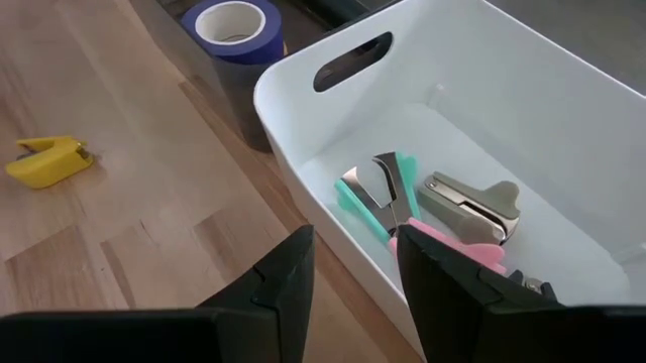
Projected onto the approach axis, the distance from the fingertips to the yellow stapler comes to 8.8 centimeters.
In this image, the grey staple remover at (469, 202) sits on the gripper's right.
Relative to the gripper, the purple tape roll is on the left.
Seen from the wrist camera, the yellow stapler is offset from the fingertips by 18.0 centimeters to the left.
Lining my fingers up with the teal staple remover at (381, 214) takes a sideways move of 1.6 centimeters to the right.
